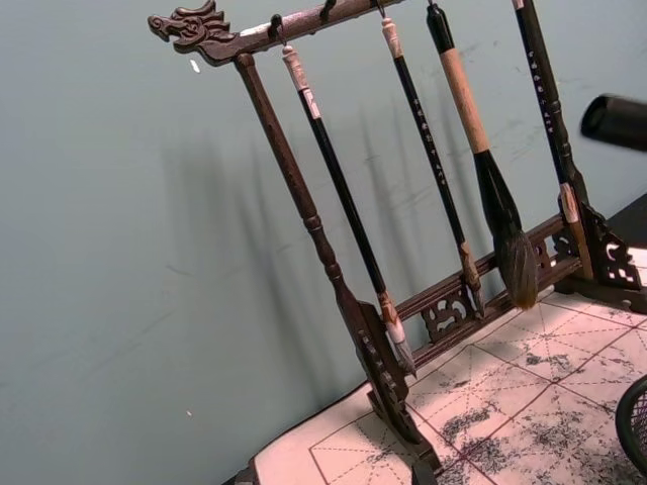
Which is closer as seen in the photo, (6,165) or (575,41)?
(6,165)

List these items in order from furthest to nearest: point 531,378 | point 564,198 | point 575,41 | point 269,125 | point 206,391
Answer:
point 575,41 → point 206,391 → point 564,198 → point 531,378 → point 269,125

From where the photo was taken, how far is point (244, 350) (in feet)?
1.26

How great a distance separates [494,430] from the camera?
258mm

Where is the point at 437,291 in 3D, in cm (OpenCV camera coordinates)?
(8.4, 4.1, 29.8)

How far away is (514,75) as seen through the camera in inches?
17.47

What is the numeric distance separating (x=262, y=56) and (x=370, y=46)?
10.6 centimetres

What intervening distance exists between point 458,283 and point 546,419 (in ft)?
0.34

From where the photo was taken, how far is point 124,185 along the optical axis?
330 millimetres

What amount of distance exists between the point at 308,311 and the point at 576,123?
39.5cm

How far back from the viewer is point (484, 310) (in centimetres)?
30.5

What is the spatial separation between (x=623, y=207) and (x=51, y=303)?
657mm

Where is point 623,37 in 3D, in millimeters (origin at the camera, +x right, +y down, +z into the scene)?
(371, -247, 492)

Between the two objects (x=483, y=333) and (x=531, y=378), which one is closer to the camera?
(x=531, y=378)

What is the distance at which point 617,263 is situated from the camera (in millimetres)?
312

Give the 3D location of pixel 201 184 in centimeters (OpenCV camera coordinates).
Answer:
(-10.9, -4.6, 35.1)

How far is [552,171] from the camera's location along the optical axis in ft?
1.57

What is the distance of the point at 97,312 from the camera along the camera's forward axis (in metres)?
0.34

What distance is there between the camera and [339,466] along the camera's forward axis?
0.895 feet

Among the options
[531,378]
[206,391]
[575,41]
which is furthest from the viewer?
[575,41]

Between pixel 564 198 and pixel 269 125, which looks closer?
pixel 269 125

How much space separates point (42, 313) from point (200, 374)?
0.14 metres

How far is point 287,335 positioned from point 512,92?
0.36m
